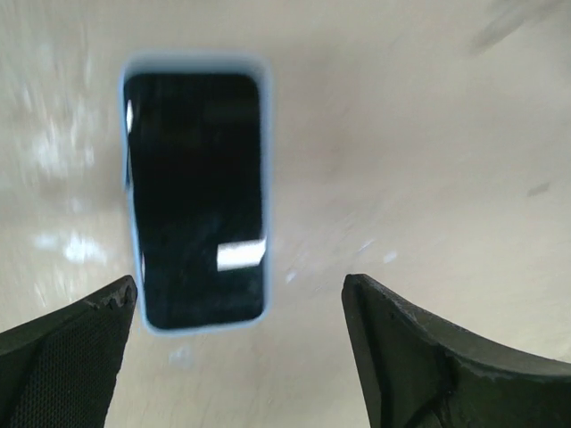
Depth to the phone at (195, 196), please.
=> around 20.0 cm
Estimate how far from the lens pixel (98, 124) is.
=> around 18.5 cm
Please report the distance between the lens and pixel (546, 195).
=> around 28.3 cm
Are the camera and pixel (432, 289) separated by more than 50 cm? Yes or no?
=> no
